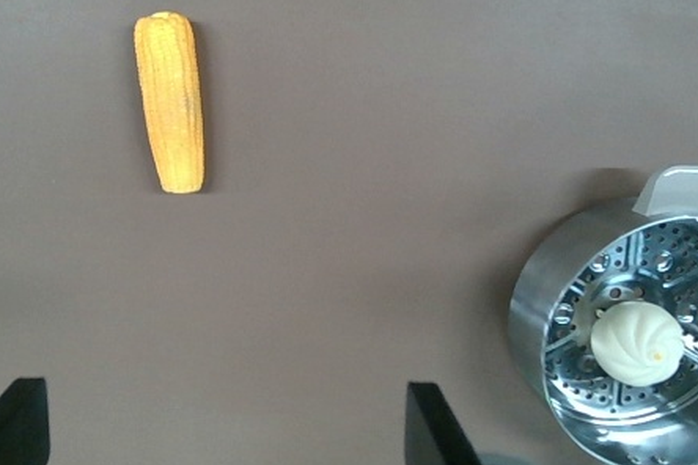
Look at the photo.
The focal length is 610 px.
- Which way is the corn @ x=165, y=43, left or right of the gripper jaws?
- Left.
- how far ahead along the gripper direction is the corn
Give it in cm.
- 35.3 cm.
- For alignment with the corn, how much vertical motion in the tool frame does the gripper need, in cm?
- Up by 12.8 cm.
